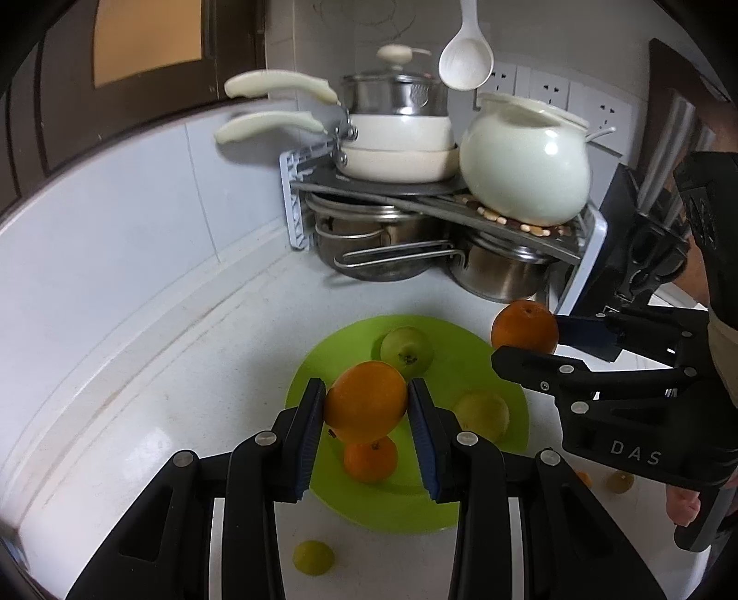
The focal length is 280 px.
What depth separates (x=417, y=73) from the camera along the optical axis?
25.4 centimetres

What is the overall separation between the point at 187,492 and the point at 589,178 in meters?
0.355

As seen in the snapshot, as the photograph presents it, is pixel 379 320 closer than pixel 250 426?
No

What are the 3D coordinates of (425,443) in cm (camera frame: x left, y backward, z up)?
(-1.8, -8.0, -4.0)

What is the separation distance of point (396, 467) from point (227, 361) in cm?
21.0

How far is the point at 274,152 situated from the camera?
0.345 meters

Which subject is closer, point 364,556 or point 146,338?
point 364,556

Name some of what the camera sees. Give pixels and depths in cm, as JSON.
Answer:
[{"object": "pale ceramic pot", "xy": [526, 166], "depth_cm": 20.0}, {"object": "lime green plate", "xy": [434, 508], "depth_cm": 16.9}, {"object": "small orange", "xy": [370, 459], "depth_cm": 17.9}, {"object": "corner rack", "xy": [443, 203], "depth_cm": 28.5}]

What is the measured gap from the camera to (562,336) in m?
0.142

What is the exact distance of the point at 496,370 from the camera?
13.8 cm

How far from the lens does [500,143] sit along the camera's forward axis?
0.670ft

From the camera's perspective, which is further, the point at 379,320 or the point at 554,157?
the point at 379,320

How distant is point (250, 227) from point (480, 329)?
34.0 centimetres

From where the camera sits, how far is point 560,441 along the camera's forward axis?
0.208 m

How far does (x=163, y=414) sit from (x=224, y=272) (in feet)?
0.658

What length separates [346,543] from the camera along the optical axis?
16.0 cm

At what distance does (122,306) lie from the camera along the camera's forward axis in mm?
236

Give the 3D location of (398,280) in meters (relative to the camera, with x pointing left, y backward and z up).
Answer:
(-0.044, -0.392, 0.045)
